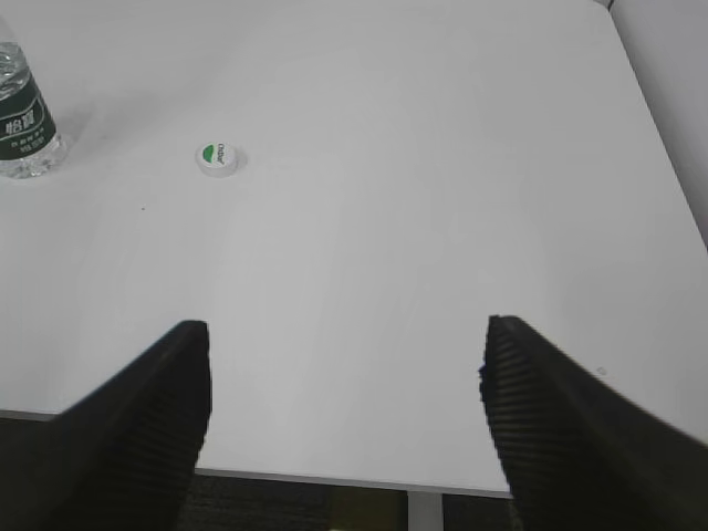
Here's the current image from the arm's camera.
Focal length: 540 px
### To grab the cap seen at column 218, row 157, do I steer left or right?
Pretty sure it's left.

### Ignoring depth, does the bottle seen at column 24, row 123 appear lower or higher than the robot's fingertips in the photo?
The bottle seen at column 24, row 123 is higher in the photo.

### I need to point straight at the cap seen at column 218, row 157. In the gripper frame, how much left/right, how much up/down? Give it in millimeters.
Go 106 mm to the left and 50 mm down.

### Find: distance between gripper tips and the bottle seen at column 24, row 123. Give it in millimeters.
About 389 mm straight-line.

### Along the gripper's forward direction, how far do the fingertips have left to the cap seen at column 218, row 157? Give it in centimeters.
Roughly 35.5 cm.

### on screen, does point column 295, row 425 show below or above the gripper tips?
Point column 295, row 425 appears below the gripper tips in the image.

